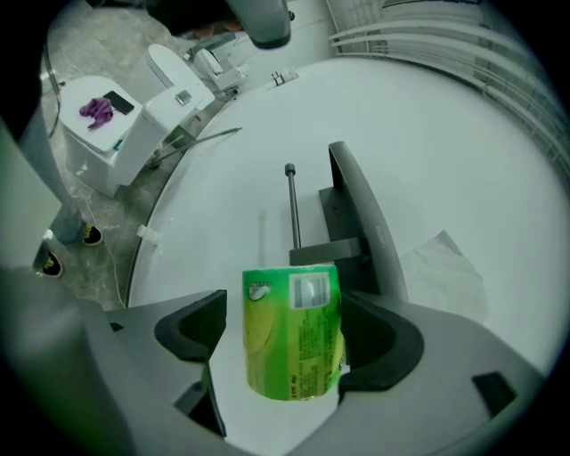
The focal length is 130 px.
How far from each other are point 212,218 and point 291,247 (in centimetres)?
25.3

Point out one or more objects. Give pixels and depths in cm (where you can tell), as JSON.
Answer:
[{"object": "green-wrapped roll", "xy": [289, 352]}, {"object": "rod", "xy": [293, 204], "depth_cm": 16.6}]

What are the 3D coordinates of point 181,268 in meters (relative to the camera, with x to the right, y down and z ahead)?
(-0.289, 0.123, 0.318)

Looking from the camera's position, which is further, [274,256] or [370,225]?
[274,256]

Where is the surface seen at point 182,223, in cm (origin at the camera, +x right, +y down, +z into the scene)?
(-36.3, -0.5, 41.6)

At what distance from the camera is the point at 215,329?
0.204 ft

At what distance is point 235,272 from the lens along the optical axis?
0.246 m

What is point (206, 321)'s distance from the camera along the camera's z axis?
55 mm

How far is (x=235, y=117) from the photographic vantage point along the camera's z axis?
870 mm

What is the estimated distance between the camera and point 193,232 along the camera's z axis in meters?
0.363

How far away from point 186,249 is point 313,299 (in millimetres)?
400

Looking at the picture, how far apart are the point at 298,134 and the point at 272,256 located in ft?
1.251

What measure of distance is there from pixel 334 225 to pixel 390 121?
372 mm

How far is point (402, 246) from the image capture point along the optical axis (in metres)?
0.154

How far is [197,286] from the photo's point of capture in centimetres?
26.8

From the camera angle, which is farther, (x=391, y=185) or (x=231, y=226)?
(x=231, y=226)

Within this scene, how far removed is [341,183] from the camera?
0.221 meters

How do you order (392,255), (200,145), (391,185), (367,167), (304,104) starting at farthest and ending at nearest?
(200,145) → (304,104) → (367,167) → (391,185) → (392,255)
